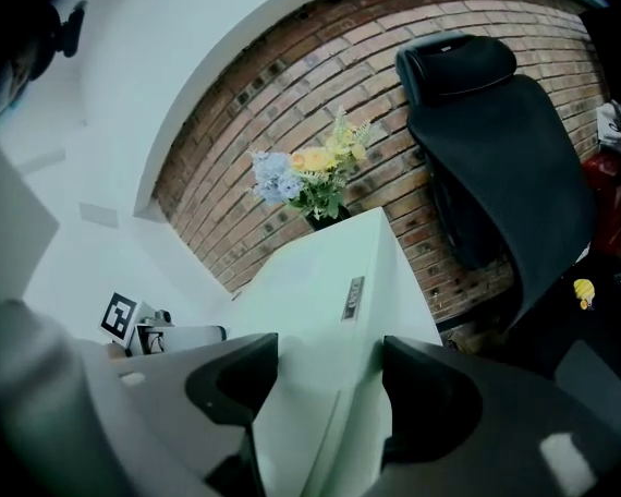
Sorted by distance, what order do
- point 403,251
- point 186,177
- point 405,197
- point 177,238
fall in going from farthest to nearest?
point 177,238
point 186,177
point 403,251
point 405,197

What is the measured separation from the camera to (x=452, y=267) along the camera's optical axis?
1.622 feet

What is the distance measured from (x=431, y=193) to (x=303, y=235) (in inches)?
17.65

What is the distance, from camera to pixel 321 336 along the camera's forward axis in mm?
92

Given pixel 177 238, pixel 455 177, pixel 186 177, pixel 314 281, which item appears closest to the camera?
pixel 314 281

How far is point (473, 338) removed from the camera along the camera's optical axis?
511 mm

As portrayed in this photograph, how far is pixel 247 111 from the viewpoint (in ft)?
1.427

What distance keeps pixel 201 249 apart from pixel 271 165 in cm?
73.6

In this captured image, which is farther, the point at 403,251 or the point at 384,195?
the point at 403,251

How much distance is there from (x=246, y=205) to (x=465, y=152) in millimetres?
650

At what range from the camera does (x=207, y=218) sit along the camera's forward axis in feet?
2.211

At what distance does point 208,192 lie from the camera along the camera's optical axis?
2.004 ft

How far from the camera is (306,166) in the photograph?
0.240m

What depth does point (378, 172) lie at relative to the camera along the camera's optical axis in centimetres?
43.3

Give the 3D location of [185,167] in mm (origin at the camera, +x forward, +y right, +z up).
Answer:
(582, -532, 342)

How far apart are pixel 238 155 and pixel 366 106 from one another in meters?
0.433

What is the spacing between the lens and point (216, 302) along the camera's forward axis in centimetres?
80.3

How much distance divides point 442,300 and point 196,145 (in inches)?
47.55

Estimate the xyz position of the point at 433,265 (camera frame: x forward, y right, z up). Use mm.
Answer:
(513, 454, -61)

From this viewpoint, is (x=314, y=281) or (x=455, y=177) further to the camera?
(x=455, y=177)

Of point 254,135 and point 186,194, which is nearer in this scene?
point 254,135

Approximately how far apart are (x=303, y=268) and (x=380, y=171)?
0.423 metres

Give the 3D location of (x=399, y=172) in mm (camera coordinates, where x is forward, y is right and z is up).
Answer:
(414, 253, 224)
